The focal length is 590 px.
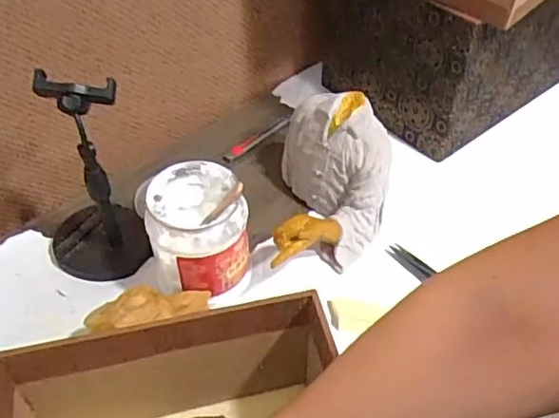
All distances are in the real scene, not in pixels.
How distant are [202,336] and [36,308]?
0.332 m

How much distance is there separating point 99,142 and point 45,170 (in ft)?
0.282

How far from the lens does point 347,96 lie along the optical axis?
738 mm

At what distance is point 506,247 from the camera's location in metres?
0.291

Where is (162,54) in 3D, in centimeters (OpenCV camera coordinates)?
(-17.3, -22.8, 86.5)

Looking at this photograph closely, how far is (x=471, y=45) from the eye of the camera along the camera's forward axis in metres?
0.730

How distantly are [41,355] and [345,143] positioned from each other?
430 mm

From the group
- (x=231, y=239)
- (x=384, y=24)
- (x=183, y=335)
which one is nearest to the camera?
(x=183, y=335)

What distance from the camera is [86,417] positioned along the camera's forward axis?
524 mm

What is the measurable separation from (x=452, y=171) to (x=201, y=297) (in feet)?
1.655

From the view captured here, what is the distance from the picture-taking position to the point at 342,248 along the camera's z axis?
72.0cm

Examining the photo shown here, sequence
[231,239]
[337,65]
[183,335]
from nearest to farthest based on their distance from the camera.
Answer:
[183,335] → [231,239] → [337,65]

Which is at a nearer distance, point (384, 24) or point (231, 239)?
point (231, 239)

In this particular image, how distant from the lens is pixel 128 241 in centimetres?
75.8

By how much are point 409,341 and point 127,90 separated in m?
0.667

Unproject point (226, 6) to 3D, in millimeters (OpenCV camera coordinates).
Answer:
(-80, -307, 886)

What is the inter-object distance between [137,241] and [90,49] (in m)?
0.265

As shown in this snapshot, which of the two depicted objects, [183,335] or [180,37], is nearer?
[183,335]

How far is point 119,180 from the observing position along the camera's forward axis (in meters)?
0.916

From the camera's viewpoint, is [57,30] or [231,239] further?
[57,30]

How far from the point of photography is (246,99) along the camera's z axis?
99.5cm

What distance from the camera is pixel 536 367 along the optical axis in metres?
0.274

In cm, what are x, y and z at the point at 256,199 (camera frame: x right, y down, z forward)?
(-3.3, -1.3, 82.2)
